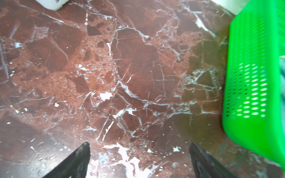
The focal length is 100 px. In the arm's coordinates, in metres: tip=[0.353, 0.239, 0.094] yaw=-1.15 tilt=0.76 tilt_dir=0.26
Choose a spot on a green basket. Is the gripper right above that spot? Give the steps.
Green basket: at (254, 46)
Going straight down, the gripper lands at: (130, 134)
Error right in the image ≈ 0.218 m
Error up in the image ≈ 0.144 m
Image right, in the arm's axes = (cos(yaw), sin(yaw)) = (cos(-1.15), sin(-1.15)) = (0.408, -0.913)
Image up, in the arm's axes = (-sin(yaw), cos(yaw)) = (0.913, 0.408)
Move = error right × image right + error up × image up = 0.218 × (0.408, -0.913) + 0.144 × (0.913, 0.408) = (0.220, -0.140) m
Goal = tip + move = (0.353, 0.239) + (0.220, -0.140) = (0.573, 0.099) m
Length of the move = √(0.220² + (-0.140)²) = 0.261 m
Lined up (within 0.02 m)? 0.261 ≥ 0.02, so no
